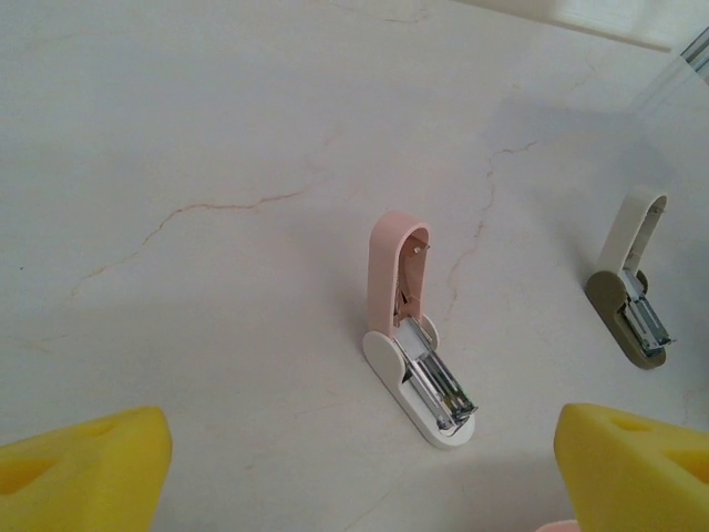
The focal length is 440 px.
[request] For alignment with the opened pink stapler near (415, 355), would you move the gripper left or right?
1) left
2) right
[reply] 2
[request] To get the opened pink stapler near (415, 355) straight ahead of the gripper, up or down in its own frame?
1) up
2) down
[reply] 2
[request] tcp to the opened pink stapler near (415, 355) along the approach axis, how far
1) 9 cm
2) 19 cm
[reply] 1
